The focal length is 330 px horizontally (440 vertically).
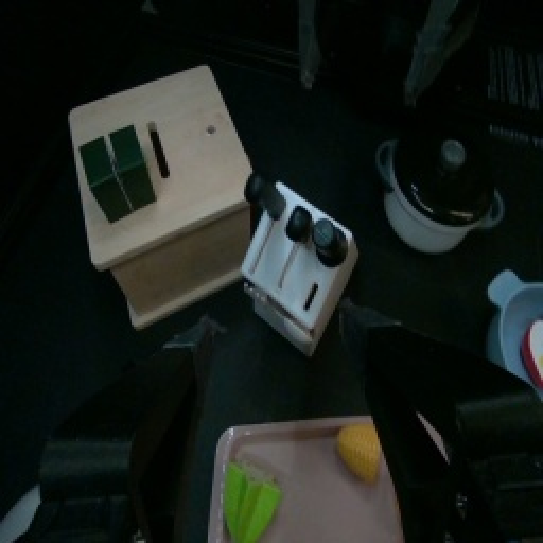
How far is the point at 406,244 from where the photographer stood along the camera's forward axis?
40.1cm

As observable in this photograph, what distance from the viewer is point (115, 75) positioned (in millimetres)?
538

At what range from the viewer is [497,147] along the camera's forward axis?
0.469 meters

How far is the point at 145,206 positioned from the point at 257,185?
11.5cm

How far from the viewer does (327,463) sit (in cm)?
31.1

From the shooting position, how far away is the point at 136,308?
345 mm

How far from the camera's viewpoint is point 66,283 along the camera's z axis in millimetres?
372

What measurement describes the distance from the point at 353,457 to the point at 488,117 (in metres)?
0.435

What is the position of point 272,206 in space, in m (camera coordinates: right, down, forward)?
(0.000, -0.038, 0.251)

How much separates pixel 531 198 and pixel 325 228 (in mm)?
378

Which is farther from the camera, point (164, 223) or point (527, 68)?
point (527, 68)

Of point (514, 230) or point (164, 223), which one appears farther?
point (514, 230)

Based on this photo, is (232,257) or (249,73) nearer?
(232,257)

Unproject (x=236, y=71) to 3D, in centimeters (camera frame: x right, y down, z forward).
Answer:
(-5.6, -23.5, 51.1)

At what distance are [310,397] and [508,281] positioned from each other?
21.3 centimetres

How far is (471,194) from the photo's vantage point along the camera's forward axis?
0.346 metres

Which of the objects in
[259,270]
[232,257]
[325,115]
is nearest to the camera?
[259,270]

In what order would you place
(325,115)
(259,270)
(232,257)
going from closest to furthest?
(259,270)
(232,257)
(325,115)

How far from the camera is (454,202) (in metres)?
0.343

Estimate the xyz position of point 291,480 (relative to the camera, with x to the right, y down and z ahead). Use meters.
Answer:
(0.018, 0.143, 0.305)

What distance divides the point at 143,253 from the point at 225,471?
0.163 m

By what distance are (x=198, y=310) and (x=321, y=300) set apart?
6.20 inches

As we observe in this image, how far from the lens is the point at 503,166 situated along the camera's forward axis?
0.455m
